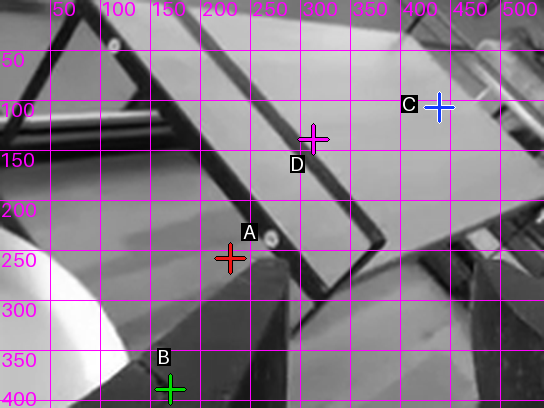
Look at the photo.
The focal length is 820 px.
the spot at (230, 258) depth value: 24 inches
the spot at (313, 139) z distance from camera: 18 inches
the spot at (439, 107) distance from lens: 25 inches
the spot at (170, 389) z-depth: 3 inches
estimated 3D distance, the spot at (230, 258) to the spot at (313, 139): 7 inches
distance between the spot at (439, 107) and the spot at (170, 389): 23 inches
